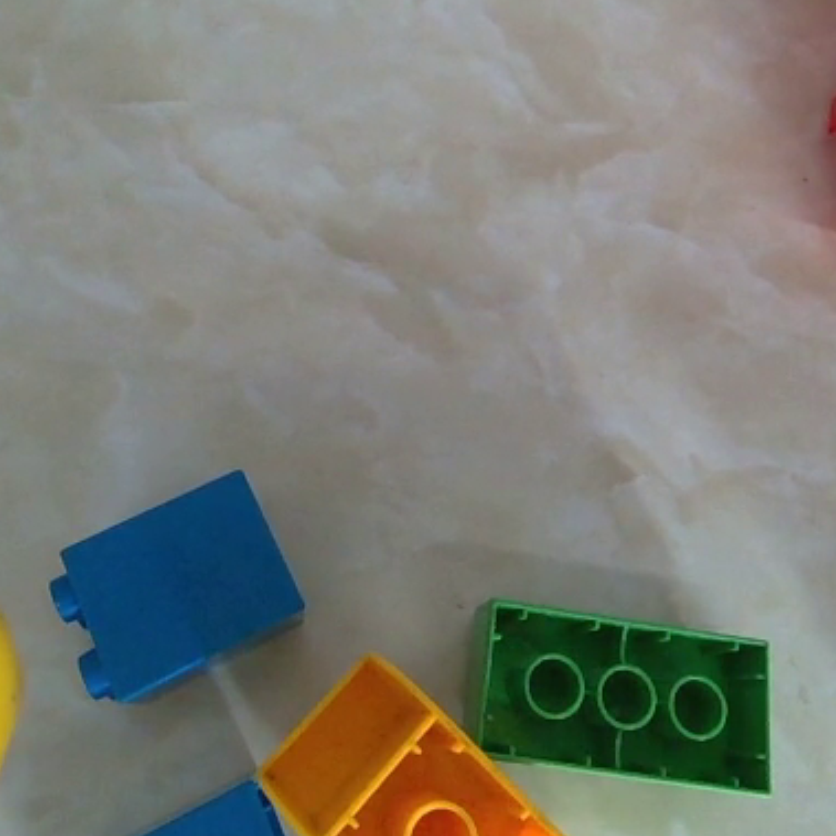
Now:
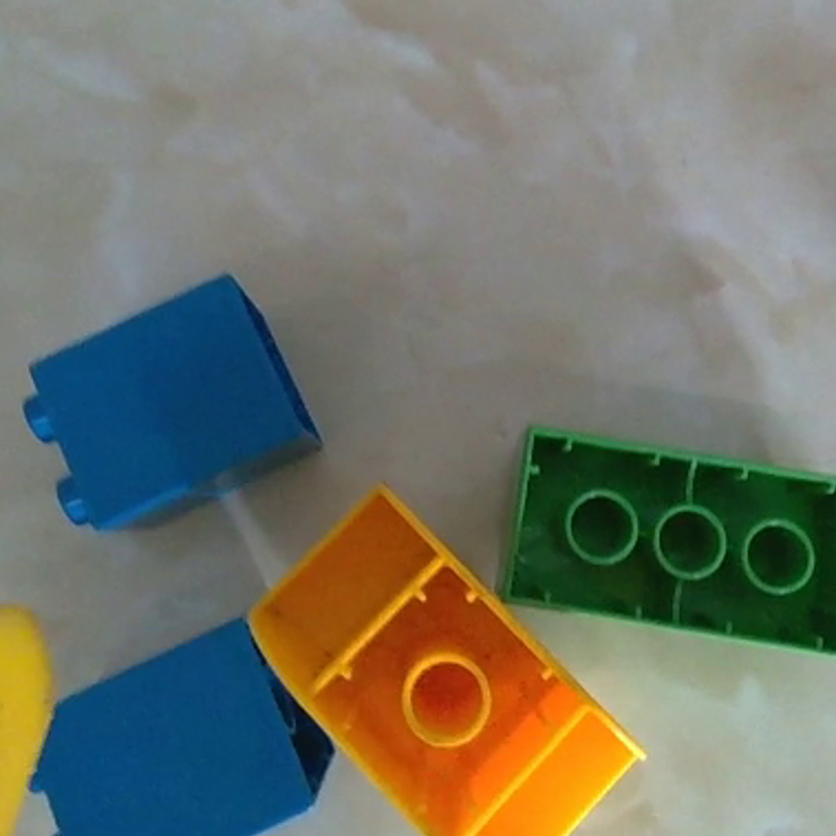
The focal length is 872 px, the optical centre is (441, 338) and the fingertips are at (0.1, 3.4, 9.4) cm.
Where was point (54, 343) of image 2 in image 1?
[56, 526]
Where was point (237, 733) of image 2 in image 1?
out of view
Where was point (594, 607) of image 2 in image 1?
[551, 758]
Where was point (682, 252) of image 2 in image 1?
[603, 449]
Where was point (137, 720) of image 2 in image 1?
out of view
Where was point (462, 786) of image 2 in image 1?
out of view
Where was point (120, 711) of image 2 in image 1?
out of view
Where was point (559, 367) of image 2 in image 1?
[506, 547]
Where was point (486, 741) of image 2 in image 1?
out of view
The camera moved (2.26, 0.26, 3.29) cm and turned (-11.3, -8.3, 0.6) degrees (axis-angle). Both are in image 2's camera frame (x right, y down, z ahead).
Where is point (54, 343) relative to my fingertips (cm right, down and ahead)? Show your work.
In image 1: (56, 526)
Lens distortion: small
With the camera's turn undone = (56, 526) rotated by (11.3, 8.3, -0.6) degrees = (207, 349)
Parallax in x = 207 - 54 = 153 px
Pixels from centre = 207 - 441 = -234 px
Depth = (focal length × move right - pixels from centre × move ahead) / parallax = (872 × 2.26 - (-234) × 3.29) / 153 = (1970.72 - (-769.86)) / 153 = 2740.58 / 153 = 17.9 cm
Right of the camera = (x - centre x) × depth / focal length = (54 - 441) × 17.9 / 872 = -7.9 cm
Down from the camera = (y - centre y) × depth / focal length = (343 - 338) × 17.9 / 872 = 0.1 cm
From the fingertips = (right, down, depth) - fingertips = (-7.9, 0.1, 17.9) - (0.1, 3.4, 9.4) = (-8.0, -3.3, 8.5) cm
Would closing now pinch that exact spot? no
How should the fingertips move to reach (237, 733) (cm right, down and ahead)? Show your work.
In image 1: out of view, so can't triangulate
Estimated depth ≈ 13.7 cm
Right of the camera = (x - centre x) × depth / focal length = (237 - 441) × 13.7 / 872 = -3.2 cm
Down from the camera = (y - centre y) × depth / focal length = (733 - 338) × 13.7 / 872 = 6.2 cm
From the fingertips = (right, down, depth) - fingertips = (-3.2, 6.2, 13.7) - (0.1, 3.4, 9.4) = (-3.3, 2.8, 4.3) cm
Would closing now pinch that exact spot? no
